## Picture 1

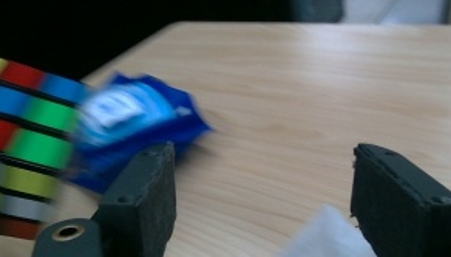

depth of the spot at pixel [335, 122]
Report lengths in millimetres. 318 mm
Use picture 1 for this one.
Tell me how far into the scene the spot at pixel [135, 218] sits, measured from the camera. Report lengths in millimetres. 67 mm
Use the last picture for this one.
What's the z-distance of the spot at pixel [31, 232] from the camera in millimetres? 163 mm
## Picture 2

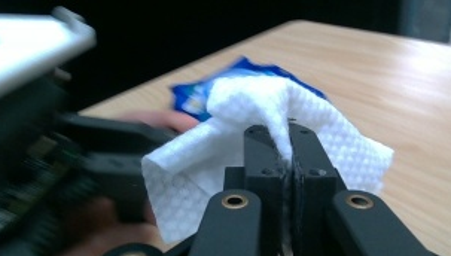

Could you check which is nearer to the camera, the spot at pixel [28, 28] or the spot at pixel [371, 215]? The spot at pixel [371, 215]
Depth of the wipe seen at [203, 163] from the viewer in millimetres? 117 mm
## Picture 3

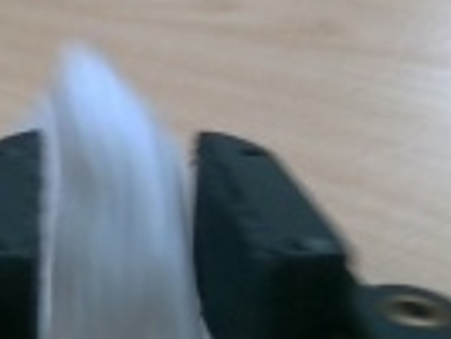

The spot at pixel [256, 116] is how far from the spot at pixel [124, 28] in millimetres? 62 mm
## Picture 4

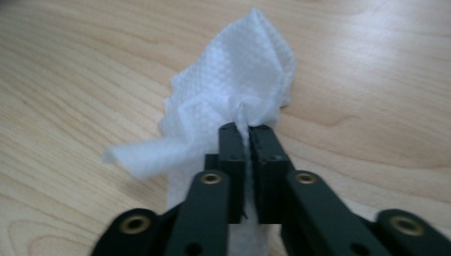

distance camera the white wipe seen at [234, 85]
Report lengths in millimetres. 115 mm
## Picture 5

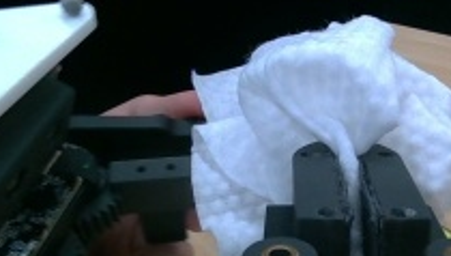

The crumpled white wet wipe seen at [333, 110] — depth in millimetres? 102 mm
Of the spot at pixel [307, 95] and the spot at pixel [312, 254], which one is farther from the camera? The spot at pixel [307, 95]
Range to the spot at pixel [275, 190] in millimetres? 111 mm
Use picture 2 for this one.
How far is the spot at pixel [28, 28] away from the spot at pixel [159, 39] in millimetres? 1075 mm
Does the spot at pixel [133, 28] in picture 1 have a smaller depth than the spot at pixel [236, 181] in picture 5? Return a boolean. False
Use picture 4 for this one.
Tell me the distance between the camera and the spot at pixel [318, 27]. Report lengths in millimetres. 164 mm
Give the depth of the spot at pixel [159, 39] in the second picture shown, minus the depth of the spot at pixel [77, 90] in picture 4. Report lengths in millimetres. 985 mm
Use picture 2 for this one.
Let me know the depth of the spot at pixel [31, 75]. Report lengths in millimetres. 102 mm
